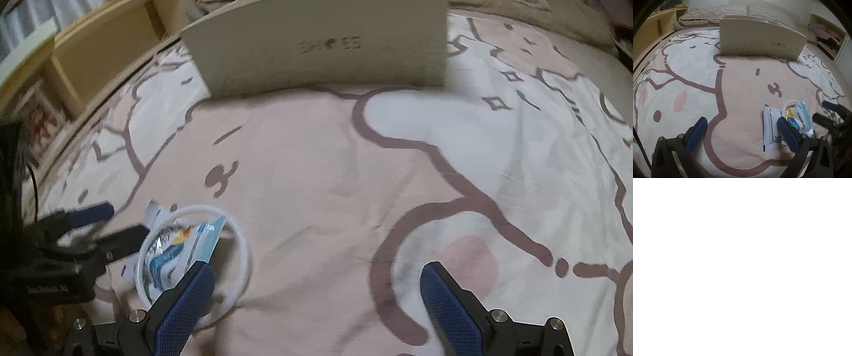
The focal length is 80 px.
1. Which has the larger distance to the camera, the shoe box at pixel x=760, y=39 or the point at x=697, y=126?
shoe box at pixel x=760, y=39
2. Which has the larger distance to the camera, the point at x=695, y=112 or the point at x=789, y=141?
point at x=695, y=112
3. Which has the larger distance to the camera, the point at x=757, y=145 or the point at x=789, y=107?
point at x=789, y=107
